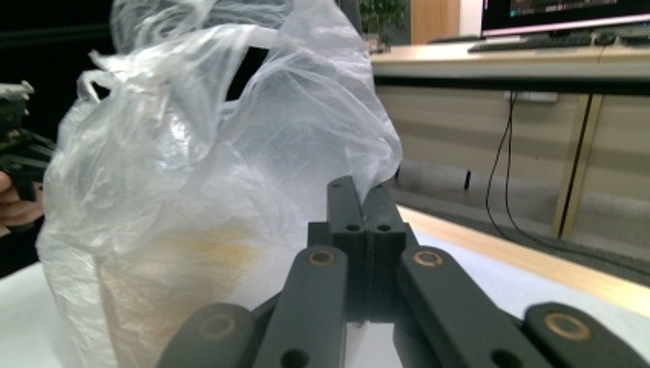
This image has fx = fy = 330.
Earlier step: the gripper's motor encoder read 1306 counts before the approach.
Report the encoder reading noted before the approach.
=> 1306 counts
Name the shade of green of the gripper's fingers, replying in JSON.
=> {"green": false, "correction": "The gripper's fingers are dark grey, not green."}
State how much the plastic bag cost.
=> The photo can't tell what the plastic bag cost.
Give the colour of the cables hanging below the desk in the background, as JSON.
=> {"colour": "black"}
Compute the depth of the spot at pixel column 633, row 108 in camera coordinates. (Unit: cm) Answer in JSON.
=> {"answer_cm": 111.0}
